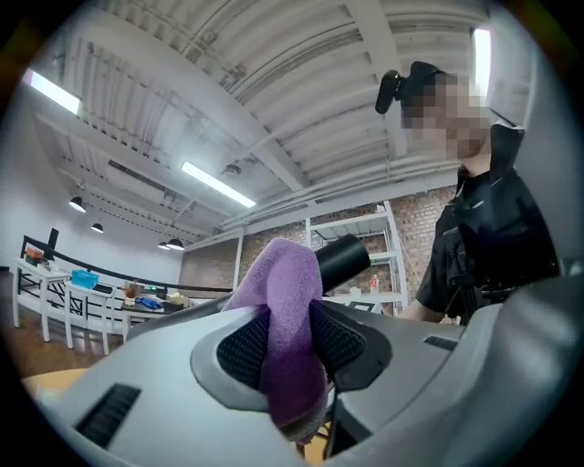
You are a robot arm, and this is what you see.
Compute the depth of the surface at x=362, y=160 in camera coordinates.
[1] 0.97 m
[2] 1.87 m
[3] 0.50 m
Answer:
2
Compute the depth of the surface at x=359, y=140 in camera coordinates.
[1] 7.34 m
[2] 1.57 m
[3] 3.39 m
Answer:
2
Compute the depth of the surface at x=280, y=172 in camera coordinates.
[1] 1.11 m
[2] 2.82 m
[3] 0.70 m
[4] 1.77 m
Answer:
4
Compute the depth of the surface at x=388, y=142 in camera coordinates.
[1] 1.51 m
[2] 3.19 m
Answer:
1
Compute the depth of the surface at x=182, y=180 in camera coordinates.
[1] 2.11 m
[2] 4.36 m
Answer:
1
